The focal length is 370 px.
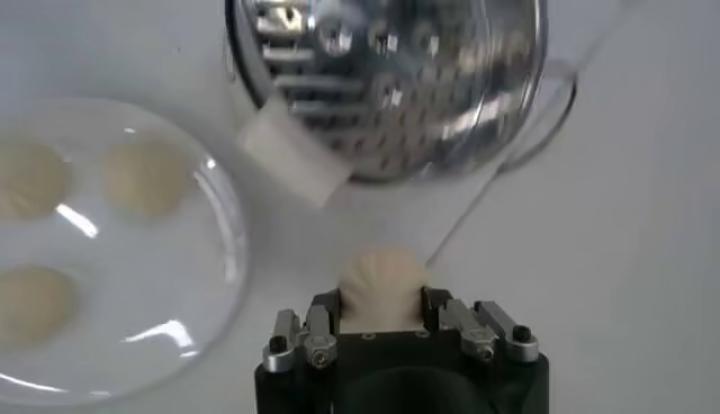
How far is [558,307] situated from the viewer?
29.21 inches

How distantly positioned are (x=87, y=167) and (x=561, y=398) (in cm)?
92.1

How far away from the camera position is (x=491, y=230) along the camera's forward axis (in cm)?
64.7

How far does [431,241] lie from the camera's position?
60.0 centimetres

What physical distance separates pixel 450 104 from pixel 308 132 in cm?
17.6

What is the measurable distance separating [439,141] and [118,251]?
14.74 inches

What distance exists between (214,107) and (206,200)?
0.372 ft

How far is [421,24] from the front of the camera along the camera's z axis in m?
0.386

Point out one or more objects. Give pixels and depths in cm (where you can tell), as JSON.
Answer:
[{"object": "plate", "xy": [221, 243], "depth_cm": 45.2}, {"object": "held baozi", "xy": [383, 284]}, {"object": "steel basket", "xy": [394, 78], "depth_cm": 37.8}]

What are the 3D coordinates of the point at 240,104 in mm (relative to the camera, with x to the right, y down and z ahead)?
(-152, -136, 458)

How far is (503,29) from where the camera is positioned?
0.396 metres

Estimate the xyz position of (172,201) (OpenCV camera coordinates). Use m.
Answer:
(-0.220, -0.014, 0.427)

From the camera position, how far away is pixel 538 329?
0.724 metres

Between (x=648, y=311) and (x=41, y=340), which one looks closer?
(x=41, y=340)

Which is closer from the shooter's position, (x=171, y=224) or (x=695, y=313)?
(x=171, y=224)

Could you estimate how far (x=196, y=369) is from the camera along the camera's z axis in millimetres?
462

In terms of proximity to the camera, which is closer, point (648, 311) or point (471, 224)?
point (471, 224)

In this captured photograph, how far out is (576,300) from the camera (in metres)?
0.764
